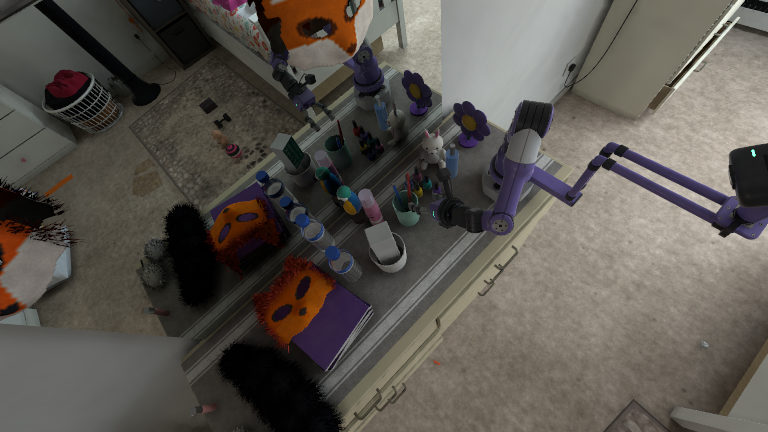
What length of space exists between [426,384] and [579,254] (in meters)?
1.062

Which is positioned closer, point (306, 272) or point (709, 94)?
point (306, 272)

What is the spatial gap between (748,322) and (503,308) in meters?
1.053

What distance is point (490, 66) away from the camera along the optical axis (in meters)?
1.146

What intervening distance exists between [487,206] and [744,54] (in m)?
2.493

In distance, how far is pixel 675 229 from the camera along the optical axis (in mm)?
1584

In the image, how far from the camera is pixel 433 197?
2.720 ft

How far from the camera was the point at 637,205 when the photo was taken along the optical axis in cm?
167.1

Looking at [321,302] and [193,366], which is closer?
[321,302]

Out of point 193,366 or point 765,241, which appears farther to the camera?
point 765,241

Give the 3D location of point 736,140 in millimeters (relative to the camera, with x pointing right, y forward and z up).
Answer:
(2032, 1726, 435)

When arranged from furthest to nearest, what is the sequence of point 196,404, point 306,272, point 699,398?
point 699,398 > point 196,404 > point 306,272

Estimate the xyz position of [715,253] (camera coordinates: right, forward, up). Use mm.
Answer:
(1665, 1503, -188)

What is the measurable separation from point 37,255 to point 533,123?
2.584 feet

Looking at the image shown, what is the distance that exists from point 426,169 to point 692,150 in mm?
1815

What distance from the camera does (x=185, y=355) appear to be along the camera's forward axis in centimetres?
91.0

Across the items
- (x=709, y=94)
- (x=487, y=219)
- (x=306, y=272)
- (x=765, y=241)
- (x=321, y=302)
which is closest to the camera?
(x=487, y=219)

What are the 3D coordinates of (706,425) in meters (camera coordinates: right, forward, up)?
(1.180, 1.095, -0.767)

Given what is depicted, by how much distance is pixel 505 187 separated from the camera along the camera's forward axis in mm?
581

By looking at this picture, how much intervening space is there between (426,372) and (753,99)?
253.3cm

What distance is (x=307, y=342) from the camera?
0.795 m

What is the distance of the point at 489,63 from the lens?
44.36 inches

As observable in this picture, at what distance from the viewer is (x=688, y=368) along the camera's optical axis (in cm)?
133.3
